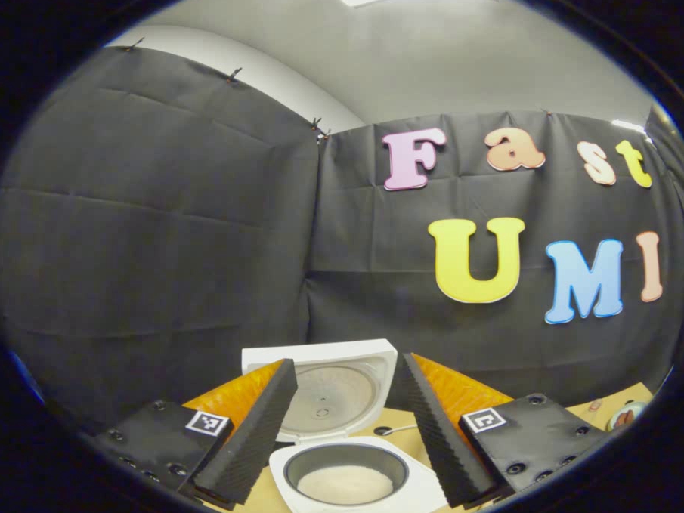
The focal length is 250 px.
From where the picture was taken, the spot at [356, 171] is about one hundred six centimetres away.
The spot at [350, 356] is at a depth of thirty-two centimetres.
Weighing the spot at [530, 261] against the spot at [348, 143] for camera distance, the nearer is the spot at [530, 261].
The spot at [408, 231] lies at roughly eighty-eight centimetres from the camera.
Relative to the camera, the spot at [464, 286] sits at a depth of seventy-four centimetres.
In this image, the depth of the spot at [323, 88] is roughly two hundred six centimetres.
The Euclidean distance from the spot at [323, 88] to the spot at [530, 261] measures two hundred seventy centimetres.
